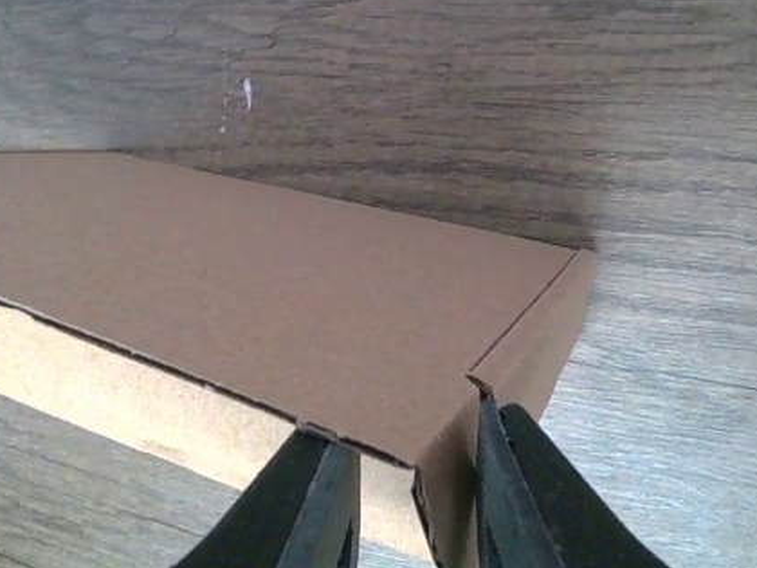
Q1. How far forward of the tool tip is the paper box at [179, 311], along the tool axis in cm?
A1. 3.4

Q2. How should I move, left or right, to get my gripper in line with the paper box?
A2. left

